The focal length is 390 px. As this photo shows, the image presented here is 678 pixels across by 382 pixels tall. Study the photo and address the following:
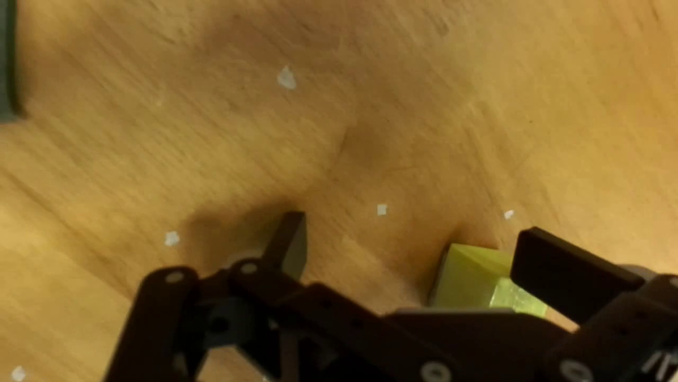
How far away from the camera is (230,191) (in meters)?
0.150

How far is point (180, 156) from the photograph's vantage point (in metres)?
0.145

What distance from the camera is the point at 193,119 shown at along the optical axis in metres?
0.143

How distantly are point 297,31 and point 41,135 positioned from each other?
0.319ft

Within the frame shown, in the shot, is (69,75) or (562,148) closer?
(69,75)

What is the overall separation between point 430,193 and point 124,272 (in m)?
0.126

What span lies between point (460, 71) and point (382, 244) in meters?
0.078

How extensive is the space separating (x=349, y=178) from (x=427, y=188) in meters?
0.034

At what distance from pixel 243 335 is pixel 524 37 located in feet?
0.507

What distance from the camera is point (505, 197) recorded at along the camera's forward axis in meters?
0.172

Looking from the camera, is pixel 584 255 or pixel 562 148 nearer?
pixel 584 255

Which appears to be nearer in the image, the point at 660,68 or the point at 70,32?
the point at 70,32

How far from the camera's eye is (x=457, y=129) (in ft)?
0.532

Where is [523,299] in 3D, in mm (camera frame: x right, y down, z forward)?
(68, 40, 146)

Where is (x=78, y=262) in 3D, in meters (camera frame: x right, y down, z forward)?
(-0.099, 0.026, 0.147)

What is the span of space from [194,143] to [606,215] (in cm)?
18.7

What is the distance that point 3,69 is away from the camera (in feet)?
0.414

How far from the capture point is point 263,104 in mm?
146

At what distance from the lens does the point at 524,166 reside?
0.561ft

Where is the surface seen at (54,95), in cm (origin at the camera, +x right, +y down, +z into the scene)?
(-9.8, -3.3, 13.3)

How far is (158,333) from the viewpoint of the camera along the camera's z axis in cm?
8.5
